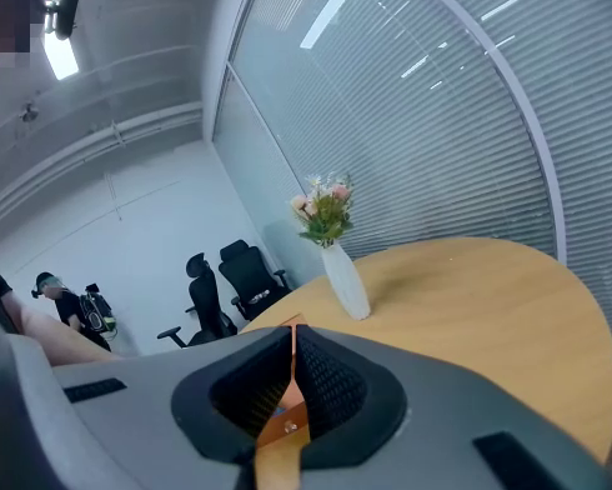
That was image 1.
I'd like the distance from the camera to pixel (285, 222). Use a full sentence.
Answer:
Measured from the camera, pixel (285, 222) is 1.555 metres away.
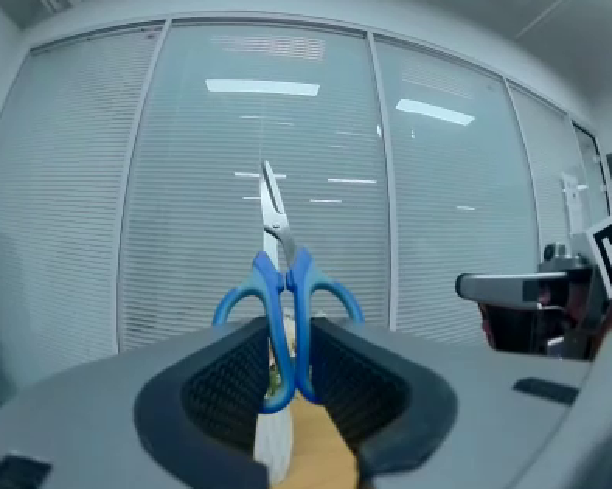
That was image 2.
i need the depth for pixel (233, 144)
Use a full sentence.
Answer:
The camera sees pixel (233, 144) at a depth of 0.852 metres.
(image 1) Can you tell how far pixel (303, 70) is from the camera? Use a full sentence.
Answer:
The depth at pixel (303, 70) is 0.710 metres.
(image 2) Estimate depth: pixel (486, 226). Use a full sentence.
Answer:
Looking through the camera, pixel (486, 226) is about 1.056 metres away.
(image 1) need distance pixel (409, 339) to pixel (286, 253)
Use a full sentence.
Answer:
From pixel (409, 339) to pixel (286, 253) it is 1.537 metres.
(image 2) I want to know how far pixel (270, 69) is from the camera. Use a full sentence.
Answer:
The distance from the camera to pixel (270, 69) comes out to 0.882 metres.
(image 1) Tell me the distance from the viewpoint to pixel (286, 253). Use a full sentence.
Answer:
Pixel (286, 253) lies at roughly 1.816 metres from the camera.
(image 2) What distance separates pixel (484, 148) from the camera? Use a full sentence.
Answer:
Measured from the camera, pixel (484, 148) is 1.077 metres away.
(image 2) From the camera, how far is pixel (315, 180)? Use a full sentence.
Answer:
The depth at pixel (315, 180) is 0.910 metres.
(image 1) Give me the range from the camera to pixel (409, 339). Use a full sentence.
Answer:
The z-distance from the camera to pixel (409, 339) is 0.333 metres.
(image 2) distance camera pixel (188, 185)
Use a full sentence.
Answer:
Seen from the camera, pixel (188, 185) lies at a depth of 0.819 metres.
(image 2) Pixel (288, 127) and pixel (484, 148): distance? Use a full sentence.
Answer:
The actual distance between pixel (288, 127) and pixel (484, 148) is close to 1.084 metres.
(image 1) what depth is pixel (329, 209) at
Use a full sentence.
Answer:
Pixel (329, 209) has a depth from the camera of 0.409 metres.
